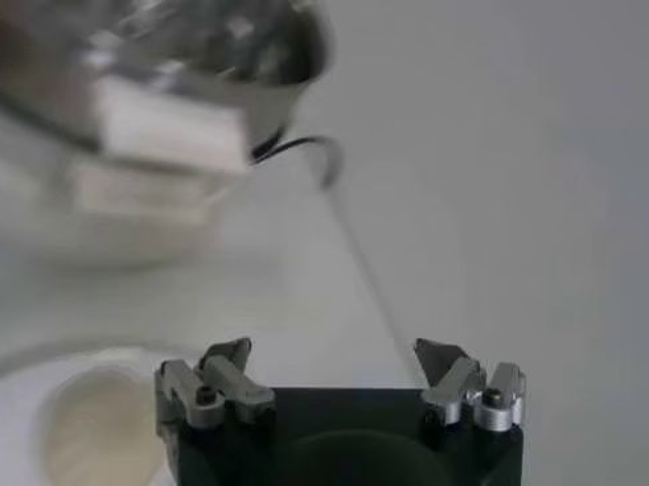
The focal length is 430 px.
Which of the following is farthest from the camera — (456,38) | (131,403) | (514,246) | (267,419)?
(456,38)

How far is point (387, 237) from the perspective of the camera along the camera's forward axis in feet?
1.872

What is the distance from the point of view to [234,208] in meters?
0.460

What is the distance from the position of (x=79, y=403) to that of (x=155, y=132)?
7.57 inches

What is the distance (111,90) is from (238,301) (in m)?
0.235

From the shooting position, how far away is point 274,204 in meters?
0.495

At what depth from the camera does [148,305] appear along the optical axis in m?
0.355

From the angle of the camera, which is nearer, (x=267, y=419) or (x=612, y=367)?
(x=267, y=419)

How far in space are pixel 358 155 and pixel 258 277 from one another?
266 mm

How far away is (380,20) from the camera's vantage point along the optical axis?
0.568 meters

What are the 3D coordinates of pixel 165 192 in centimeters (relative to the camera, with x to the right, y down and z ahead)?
(-9.7, -3.1, 26.3)

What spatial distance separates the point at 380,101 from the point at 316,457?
20.65 inches

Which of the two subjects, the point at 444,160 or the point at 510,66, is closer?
the point at 510,66

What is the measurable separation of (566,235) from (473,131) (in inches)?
5.86

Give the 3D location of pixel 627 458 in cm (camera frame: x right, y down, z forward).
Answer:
(24.4, 17.4, 35.2)

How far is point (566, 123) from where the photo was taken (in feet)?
1.280

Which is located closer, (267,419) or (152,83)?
(267,419)

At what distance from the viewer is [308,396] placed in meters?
0.159

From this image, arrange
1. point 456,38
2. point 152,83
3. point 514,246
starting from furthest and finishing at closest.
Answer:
1. point 456,38
2. point 514,246
3. point 152,83

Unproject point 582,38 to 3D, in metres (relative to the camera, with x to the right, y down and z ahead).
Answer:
(0.224, -0.177, 0.379)

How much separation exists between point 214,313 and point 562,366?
0.317 metres

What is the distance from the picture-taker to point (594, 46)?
371 millimetres

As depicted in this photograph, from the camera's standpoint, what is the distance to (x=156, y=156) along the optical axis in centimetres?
21.8
